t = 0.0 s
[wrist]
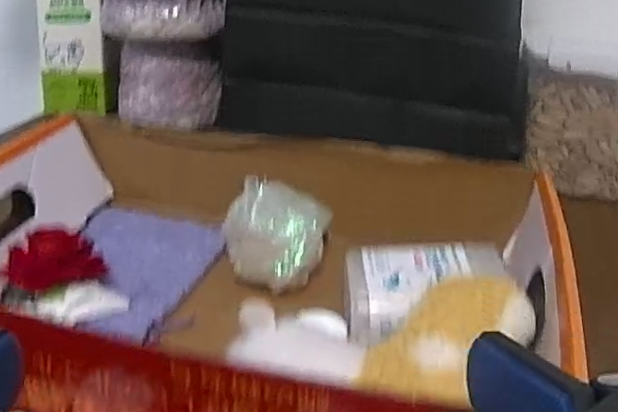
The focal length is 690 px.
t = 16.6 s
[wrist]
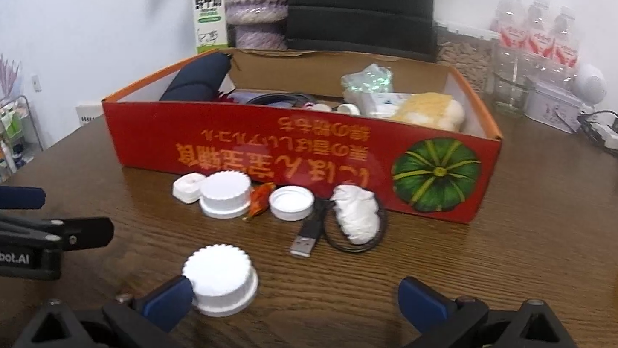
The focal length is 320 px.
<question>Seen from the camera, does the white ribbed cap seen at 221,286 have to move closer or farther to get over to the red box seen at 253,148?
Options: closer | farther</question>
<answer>farther</answer>
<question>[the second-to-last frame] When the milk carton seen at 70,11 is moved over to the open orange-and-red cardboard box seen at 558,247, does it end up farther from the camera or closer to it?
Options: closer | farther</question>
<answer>closer</answer>
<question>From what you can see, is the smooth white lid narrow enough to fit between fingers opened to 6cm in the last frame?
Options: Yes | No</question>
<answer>Yes</answer>
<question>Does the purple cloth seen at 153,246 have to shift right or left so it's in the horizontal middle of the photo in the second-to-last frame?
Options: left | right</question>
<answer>right</answer>
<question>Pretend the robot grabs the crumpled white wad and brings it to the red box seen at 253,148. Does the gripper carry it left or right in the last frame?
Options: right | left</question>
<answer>left</answer>
